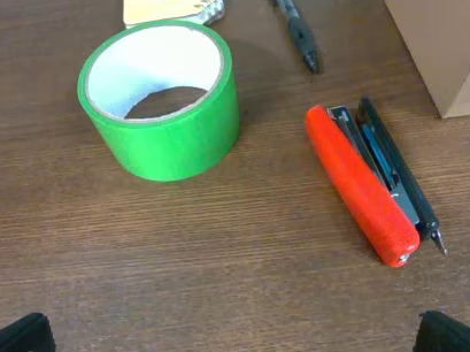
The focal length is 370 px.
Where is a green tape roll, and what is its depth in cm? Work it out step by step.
Position in the image: (168, 54)
Opposite edges: (147, 23), (169, 179)
Apparent span = √((169 − 147)² + (179 − 23)²) = 158 px
Real span ≈ 9.7 cm
Depth = focal length × real span ÷ apparent span = 370 × 9.7 ÷ 158 = 22.7 cm
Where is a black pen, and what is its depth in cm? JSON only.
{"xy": [299, 28], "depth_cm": 28.2}
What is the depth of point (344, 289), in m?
0.190
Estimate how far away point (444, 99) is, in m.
0.232
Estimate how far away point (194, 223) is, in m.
0.216
